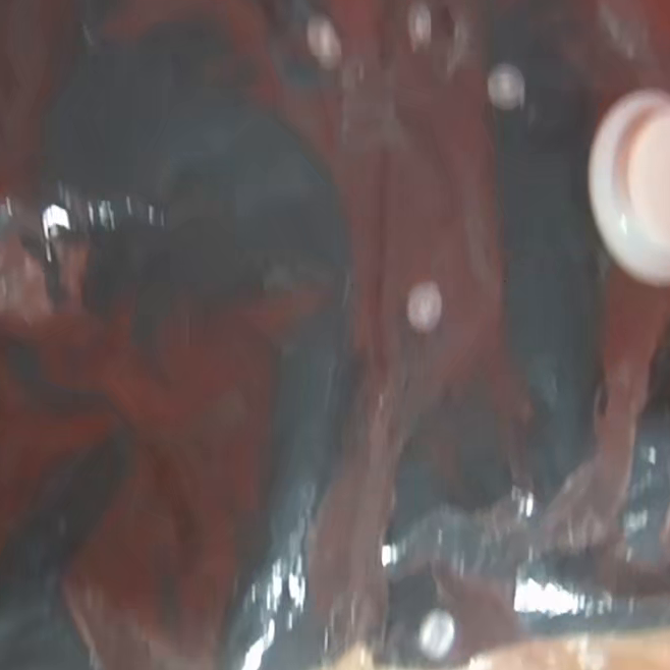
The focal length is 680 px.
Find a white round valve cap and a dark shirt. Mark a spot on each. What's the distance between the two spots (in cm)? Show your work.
White round valve cap: pixel (659, 184), depth ≈ 19.4 cm
Dark shirt: pixel (320, 404), depth ≈ 17.4 cm
Offset in the image plane ≈ 11.5 cm
Depth offset = 19.4 − 17.4 = 2.0 cm
Straight-line distance = √(offset in the image plane² + depth offset²) = √(11.5² + 2.0²) = 11.7 cm
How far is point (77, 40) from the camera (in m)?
0.162
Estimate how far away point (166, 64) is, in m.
0.161
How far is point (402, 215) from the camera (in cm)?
17.4
